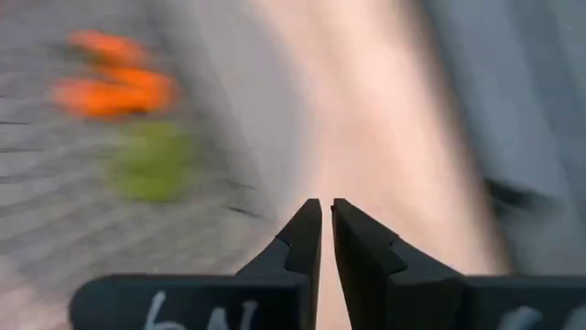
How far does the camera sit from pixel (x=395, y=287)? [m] 0.057
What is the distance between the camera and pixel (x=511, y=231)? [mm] 410
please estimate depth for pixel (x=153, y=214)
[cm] 32.0
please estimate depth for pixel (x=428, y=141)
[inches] 15.6
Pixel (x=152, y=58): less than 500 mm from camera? yes
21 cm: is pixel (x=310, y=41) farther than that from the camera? yes
